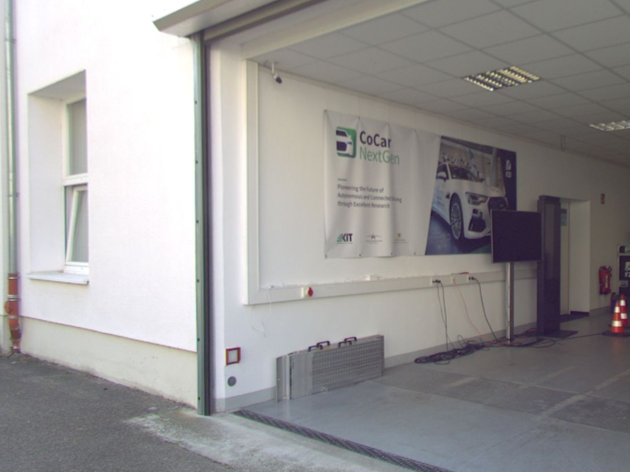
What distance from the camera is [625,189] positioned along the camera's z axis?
11.9 metres

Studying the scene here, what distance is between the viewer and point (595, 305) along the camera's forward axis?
10785mm

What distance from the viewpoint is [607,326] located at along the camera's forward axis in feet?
32.5

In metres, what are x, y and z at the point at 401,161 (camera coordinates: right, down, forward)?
(1.00, -0.84, 6.97)

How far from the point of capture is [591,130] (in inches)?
320

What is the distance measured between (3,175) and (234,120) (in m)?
4.68

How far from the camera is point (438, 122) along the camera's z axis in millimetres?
7551

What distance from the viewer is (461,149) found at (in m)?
7.78

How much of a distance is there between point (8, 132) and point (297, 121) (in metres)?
4.73

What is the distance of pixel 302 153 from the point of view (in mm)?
5969

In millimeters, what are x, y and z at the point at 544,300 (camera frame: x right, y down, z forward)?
(3654, 1004, 9248)

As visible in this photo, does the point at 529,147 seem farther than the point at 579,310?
No

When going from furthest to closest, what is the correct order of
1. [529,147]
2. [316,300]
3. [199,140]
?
[529,147] → [316,300] → [199,140]

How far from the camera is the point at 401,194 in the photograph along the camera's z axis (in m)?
7.02

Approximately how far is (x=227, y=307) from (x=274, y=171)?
1.29m

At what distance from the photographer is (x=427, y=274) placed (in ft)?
24.0

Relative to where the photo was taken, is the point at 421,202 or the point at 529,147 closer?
the point at 421,202

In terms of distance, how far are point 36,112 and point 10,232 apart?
1.55 meters

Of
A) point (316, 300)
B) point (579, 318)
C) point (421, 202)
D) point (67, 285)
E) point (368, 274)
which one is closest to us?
point (316, 300)

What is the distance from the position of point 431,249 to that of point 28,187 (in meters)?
5.19

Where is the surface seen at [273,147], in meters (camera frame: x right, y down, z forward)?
(-0.36, -0.80, 5.75)

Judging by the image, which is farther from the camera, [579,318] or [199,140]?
[579,318]

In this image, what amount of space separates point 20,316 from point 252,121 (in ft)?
16.1
